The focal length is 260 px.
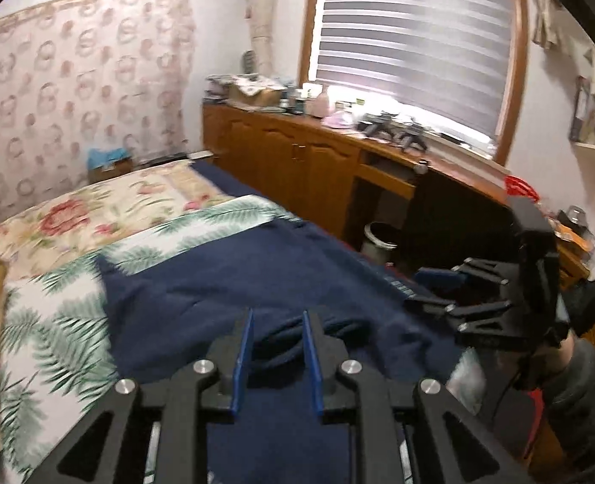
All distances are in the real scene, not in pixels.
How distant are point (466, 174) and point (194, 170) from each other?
4.756ft

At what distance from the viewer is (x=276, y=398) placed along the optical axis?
0.673 feet

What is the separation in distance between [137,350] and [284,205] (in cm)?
158.5

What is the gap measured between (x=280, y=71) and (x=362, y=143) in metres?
1.161

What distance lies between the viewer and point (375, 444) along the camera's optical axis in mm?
47

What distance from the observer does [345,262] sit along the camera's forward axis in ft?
1.158

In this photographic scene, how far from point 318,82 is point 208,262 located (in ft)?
6.094

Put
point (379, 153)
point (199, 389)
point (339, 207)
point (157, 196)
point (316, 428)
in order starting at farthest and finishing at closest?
point (339, 207) → point (379, 153) → point (157, 196) → point (316, 428) → point (199, 389)

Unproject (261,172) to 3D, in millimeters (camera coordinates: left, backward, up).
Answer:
(247, -1773, 484)

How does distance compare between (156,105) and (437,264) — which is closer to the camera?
(437,264)

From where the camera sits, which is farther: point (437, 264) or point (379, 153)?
point (379, 153)

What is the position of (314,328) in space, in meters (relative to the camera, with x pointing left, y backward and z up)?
(-0.007, -0.103, -0.035)

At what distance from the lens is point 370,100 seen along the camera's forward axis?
4.788 ft

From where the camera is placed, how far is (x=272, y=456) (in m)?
0.158

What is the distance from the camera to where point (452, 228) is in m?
0.693

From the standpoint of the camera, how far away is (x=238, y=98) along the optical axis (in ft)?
5.463

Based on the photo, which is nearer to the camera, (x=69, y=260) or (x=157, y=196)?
(x=69, y=260)

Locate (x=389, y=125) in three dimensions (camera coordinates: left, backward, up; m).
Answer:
(-0.509, -1.273, 0.633)

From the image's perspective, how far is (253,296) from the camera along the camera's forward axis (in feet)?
0.986

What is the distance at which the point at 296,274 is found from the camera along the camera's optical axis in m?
0.343

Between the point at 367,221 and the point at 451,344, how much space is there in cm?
139.9

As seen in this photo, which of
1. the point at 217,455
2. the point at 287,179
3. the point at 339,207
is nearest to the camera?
the point at 217,455

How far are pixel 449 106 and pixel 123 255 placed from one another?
164.7cm
